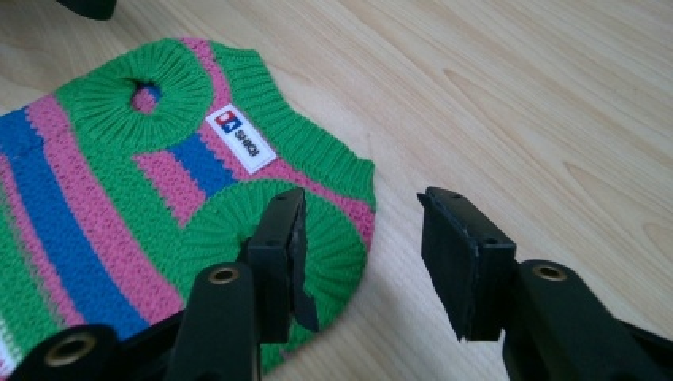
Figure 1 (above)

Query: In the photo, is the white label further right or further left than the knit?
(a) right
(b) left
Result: a
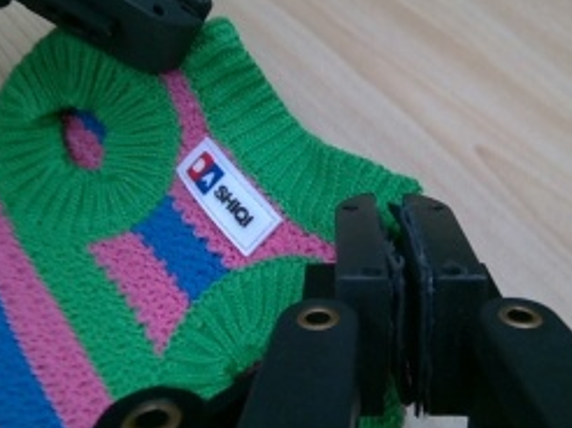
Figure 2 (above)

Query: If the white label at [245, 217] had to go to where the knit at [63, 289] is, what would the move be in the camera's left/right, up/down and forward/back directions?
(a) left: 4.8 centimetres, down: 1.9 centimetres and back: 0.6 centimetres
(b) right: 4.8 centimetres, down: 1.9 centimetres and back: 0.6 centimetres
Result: a
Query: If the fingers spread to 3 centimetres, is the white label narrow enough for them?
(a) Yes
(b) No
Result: a
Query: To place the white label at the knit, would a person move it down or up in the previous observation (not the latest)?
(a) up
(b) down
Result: b
